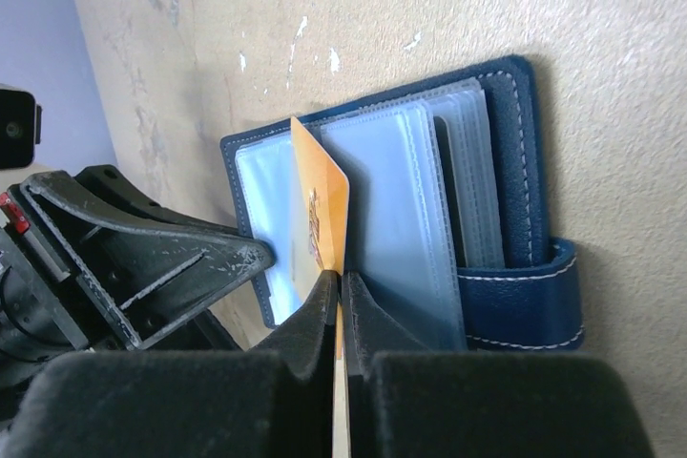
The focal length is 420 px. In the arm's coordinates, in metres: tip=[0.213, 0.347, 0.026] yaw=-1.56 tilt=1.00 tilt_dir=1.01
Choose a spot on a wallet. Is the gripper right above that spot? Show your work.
Wallet: pixel (464, 266)
Spot straight below the gripper: (376, 264)
Offset right in the image ≈ 0.050 m
Offset up in the image ≈ 0.025 m
Image right, in the arm's axes = (cos(yaw), sin(yaw)) = (cos(-1.56), sin(-1.56)) = (0.011, -1.000)
Image up, in the arm's axes = (-sin(yaw), cos(yaw)) = (1.000, 0.011)
Move = offset right × image right + offset up × image up = 0.050 × (0.011, -1.000) + 0.025 × (1.000, 0.011) = (0.026, -0.050) m
Goal = tip + move = (0.213, 0.347) + (0.026, -0.050) = (0.239, 0.297) m
Distance to move = √(0.026² + (-0.050)²) = 0.056 m
Lined up (within 0.02 m)? 0.056 ≥ 0.02, so no
